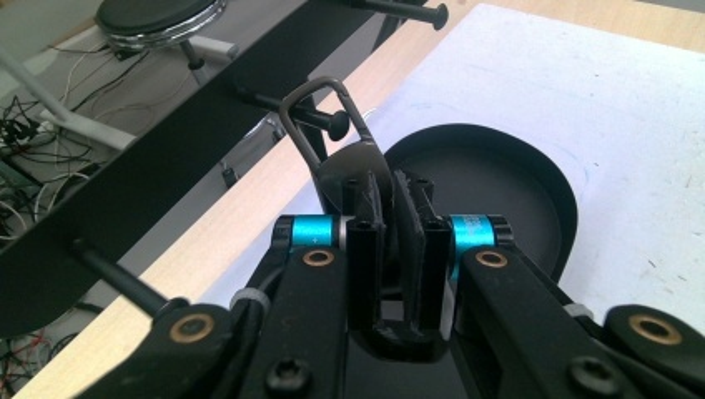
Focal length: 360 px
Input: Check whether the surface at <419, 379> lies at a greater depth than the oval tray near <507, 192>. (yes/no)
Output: No.
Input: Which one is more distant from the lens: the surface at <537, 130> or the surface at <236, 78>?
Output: The surface at <537, 130>.
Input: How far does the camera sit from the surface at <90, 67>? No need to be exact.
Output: Roughly 162 centimetres.
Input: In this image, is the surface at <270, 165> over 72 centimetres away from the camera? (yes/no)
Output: No.
